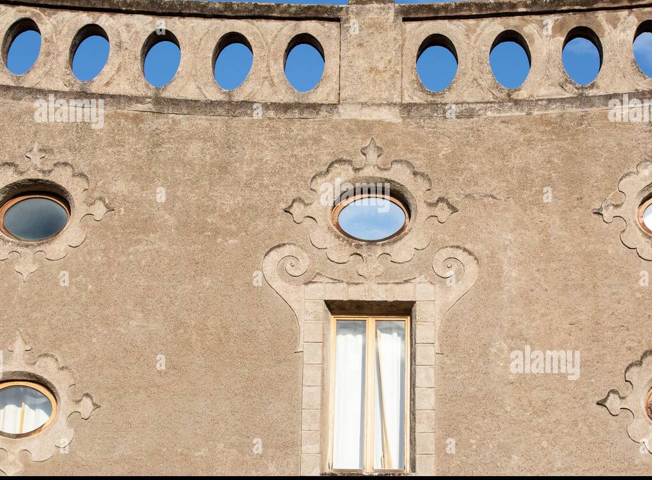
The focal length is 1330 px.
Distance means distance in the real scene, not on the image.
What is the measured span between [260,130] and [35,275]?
265 cm

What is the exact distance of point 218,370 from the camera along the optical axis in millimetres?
12547

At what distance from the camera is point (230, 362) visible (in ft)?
41.2

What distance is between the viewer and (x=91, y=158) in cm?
1340

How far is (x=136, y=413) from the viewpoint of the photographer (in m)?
12.4

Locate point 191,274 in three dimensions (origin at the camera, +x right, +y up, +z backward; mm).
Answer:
(-1304, -338, -12942)

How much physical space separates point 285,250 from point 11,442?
313 centimetres

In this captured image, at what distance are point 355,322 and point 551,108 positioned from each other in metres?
2.93

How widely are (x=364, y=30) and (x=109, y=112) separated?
9.13 ft

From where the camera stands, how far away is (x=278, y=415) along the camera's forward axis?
40.6 feet

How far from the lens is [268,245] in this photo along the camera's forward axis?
512 inches

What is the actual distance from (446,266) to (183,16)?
3923 mm

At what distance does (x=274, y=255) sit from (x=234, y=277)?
45 centimetres

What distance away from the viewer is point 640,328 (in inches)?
489

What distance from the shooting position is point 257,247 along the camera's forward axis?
1300 cm

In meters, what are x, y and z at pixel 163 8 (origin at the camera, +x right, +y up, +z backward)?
(-1.71, 2.44, -14.01)

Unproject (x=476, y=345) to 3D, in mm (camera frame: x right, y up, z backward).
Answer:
(1420, -992, -12538)

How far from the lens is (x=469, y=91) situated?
13619 millimetres
